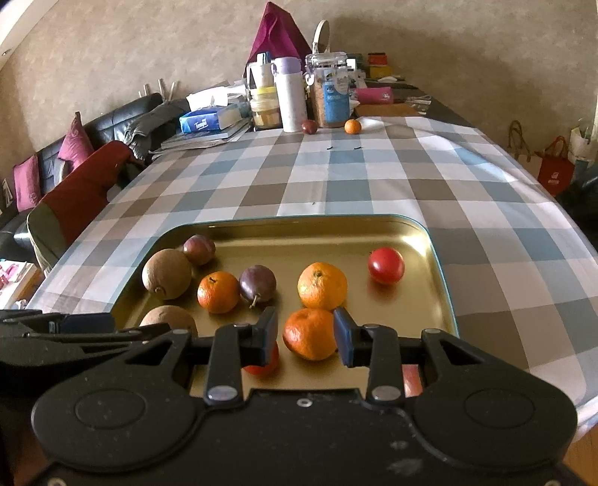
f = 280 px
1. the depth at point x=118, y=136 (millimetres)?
1634 mm
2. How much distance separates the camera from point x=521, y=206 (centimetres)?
33.4 cm
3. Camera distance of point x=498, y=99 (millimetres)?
1396 mm
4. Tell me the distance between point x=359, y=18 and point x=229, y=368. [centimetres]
187.3 cm
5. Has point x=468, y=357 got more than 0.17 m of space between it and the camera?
nope
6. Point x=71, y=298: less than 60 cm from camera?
yep
